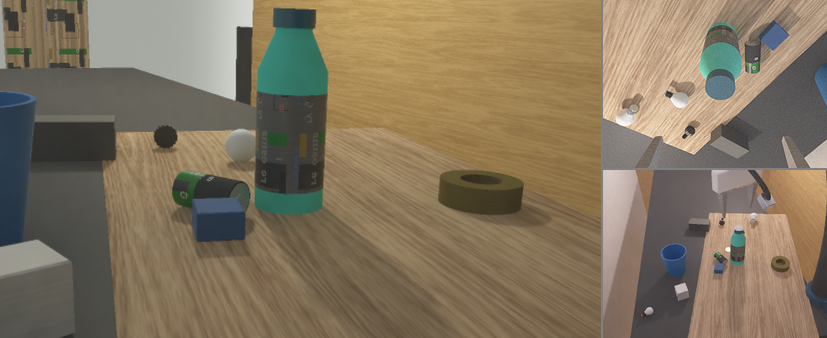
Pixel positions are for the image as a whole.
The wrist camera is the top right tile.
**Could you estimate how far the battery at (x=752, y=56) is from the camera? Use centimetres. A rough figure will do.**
~28 centimetres

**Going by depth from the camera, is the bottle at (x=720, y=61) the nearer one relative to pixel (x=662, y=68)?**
Yes

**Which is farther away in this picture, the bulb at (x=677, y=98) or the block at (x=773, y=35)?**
The bulb

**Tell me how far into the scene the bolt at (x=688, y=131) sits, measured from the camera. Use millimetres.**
~395 millimetres

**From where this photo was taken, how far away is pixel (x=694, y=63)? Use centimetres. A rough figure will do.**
~32 centimetres

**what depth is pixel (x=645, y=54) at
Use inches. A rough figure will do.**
~12 inches

